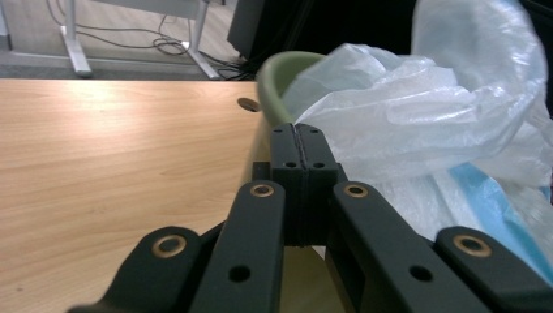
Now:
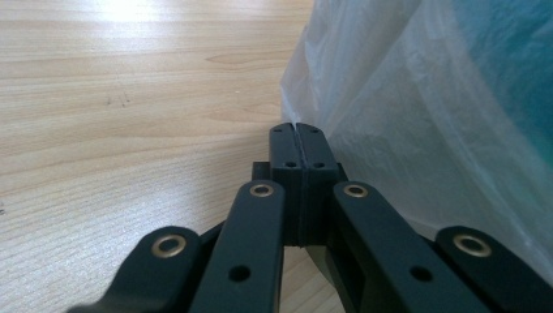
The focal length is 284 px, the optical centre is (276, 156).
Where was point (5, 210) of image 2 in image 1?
[22, 288]
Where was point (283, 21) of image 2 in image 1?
[220, 138]
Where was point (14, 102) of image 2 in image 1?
[30, 218]
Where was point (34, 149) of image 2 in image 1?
[42, 247]
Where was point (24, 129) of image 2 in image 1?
[35, 235]
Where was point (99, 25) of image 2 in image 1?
[87, 160]
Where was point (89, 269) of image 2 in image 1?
out of view
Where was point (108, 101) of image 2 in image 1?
[92, 210]
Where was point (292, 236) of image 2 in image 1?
on the gripper
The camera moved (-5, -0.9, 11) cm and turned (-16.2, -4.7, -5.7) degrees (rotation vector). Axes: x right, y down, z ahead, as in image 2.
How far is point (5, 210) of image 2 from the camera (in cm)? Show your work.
Same point in image 1: (22, 288)
Lens distortion: small
With the camera's turn undone = (22, 288) rotated by (16.2, 4.7, 5.7) degrees = (70, 174)
Parallax in x = 70 − 5 = 65 px
Pixels from centre = 70 − 276 = -206 px
Depth = (focal length × move right − pixels from centre × move ahead) / parallax = (284 × (-5) − (-206) × 11) / 65 = (-1420 − (-2266)) / 65 = 846 / 65 = 13.0 cm
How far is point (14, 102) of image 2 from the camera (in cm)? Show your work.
Same point in image 1: (30, 218)
Lens distortion: small
With the camera's turn undone = (30, 218) rotated by (16.2, 4.7, 5.7) degrees = (69, 114)
Parallax in x = 69 − 14 = 55 px
Pixels from centre = 69 − 276 = -207 px
Depth = (focal length × move right − pixels from centre × move ahead) / parallax = (284 × (-5) − (-207) × 11) / 55 = (-1420 − (-2277)) / 55 = 857 / 55 = 15.6 cm
